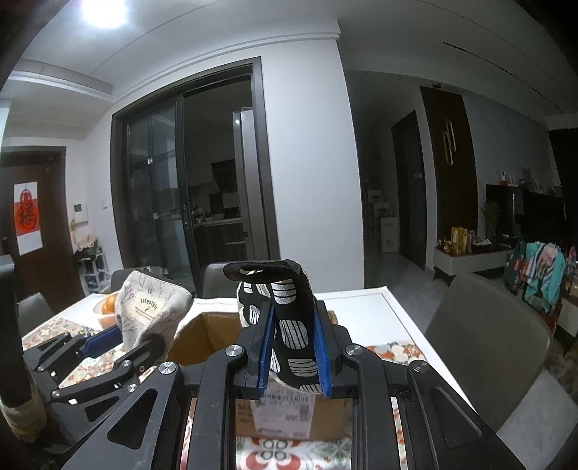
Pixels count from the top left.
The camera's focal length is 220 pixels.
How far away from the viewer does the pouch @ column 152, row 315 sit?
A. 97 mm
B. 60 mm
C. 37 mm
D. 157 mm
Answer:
D. 157 mm
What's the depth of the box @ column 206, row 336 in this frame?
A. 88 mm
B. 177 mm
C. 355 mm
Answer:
C. 355 mm
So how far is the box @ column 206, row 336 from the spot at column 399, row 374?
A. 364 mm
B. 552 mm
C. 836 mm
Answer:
A. 364 mm
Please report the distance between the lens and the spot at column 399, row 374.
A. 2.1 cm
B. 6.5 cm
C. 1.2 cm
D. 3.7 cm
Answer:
B. 6.5 cm
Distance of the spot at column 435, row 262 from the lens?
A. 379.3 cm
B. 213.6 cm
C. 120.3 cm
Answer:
B. 213.6 cm
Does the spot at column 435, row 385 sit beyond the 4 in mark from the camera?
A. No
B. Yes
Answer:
A. No
